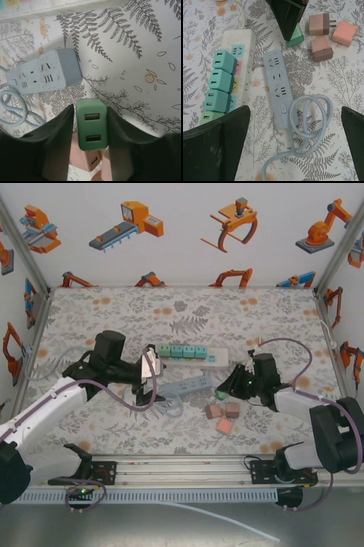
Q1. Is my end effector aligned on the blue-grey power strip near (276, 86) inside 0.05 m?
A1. no

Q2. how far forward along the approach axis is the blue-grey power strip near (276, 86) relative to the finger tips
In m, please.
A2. 0.125 m

